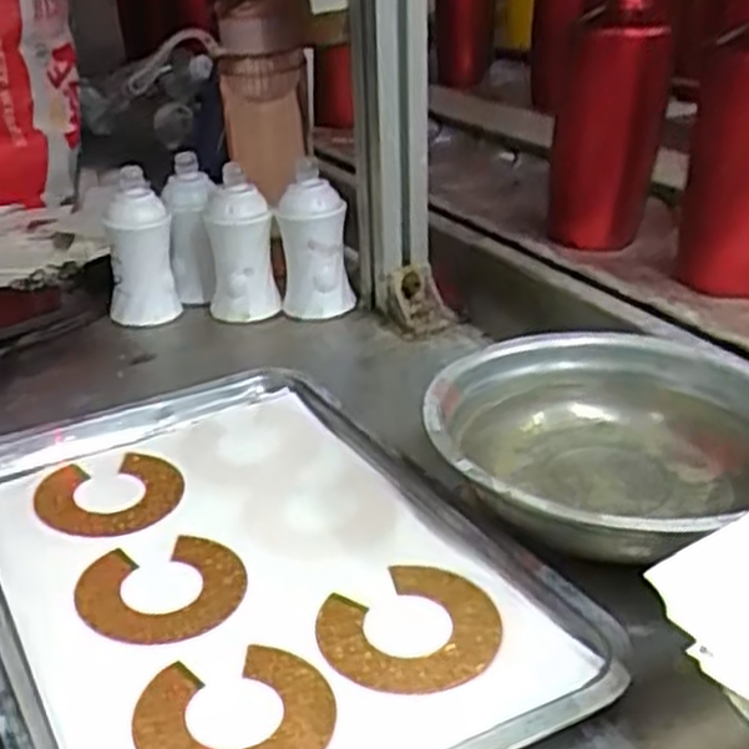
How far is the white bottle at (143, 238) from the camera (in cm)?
75.3
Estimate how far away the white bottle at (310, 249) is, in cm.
74.3
